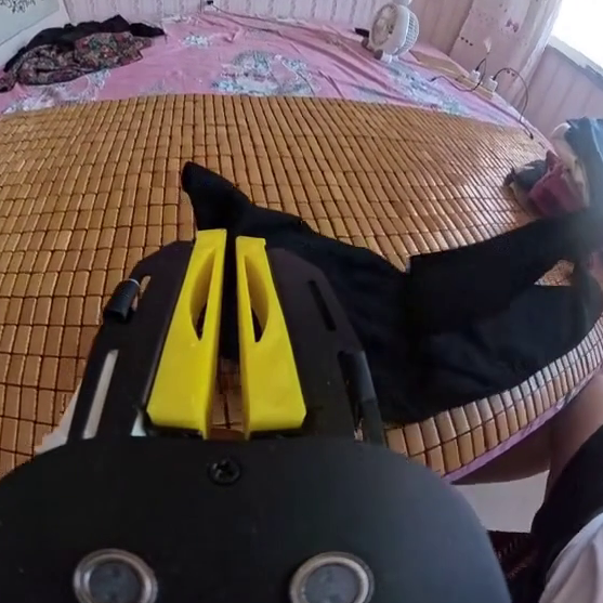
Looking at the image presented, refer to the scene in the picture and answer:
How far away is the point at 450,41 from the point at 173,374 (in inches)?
101.36

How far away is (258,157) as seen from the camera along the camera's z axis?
0.522 meters

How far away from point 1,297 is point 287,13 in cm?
192.2

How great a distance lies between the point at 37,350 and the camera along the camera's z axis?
276 millimetres

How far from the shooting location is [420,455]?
34.0 centimetres

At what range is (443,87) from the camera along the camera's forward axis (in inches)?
38.92

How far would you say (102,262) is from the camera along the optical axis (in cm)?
34.9

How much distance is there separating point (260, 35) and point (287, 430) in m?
1.424

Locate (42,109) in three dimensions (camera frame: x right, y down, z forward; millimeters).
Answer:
(-645, -460, 469)

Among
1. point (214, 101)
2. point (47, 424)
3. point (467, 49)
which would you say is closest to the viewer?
point (47, 424)

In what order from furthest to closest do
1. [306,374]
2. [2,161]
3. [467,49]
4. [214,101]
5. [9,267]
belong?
1. [467,49]
2. [214,101]
3. [2,161]
4. [9,267]
5. [306,374]

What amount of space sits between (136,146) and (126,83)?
34.6 centimetres

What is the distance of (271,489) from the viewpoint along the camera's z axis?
0.171ft

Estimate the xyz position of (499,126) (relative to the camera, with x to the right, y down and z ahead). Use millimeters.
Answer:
(802, -599, 925)

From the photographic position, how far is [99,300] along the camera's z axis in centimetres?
32.5

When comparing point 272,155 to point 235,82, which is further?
point 235,82

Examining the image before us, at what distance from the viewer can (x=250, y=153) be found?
1.711 feet

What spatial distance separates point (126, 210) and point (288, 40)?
42.91 inches

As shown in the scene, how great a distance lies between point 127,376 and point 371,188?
56.8cm

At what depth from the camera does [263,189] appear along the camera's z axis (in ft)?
1.592

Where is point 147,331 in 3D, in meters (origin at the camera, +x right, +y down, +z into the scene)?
(-0.040, 0.009, 0.075)

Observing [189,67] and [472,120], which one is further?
[472,120]

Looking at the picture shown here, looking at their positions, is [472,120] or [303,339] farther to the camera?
[472,120]
